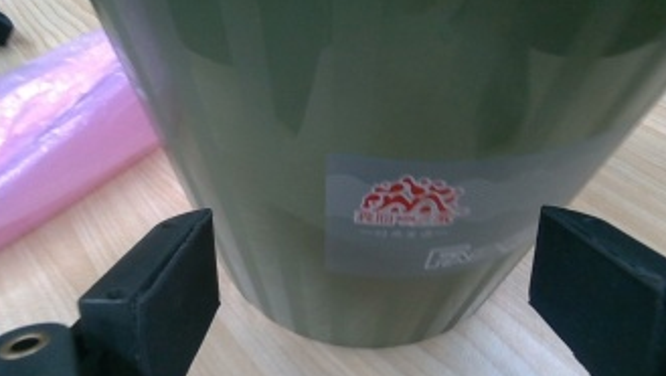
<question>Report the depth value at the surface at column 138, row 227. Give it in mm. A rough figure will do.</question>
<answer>It's 238 mm away.</answer>
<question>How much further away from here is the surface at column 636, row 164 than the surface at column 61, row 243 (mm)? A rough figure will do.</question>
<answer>Something like 49 mm.</answer>
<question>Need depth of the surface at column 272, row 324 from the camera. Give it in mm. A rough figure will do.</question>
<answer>Somewhere near 202 mm.</answer>
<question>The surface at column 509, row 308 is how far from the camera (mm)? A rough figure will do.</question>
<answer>It's 210 mm away.</answer>
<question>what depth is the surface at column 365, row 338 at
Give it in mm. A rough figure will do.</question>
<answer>Roughly 182 mm.</answer>
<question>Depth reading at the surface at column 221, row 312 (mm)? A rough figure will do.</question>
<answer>About 206 mm from the camera.</answer>
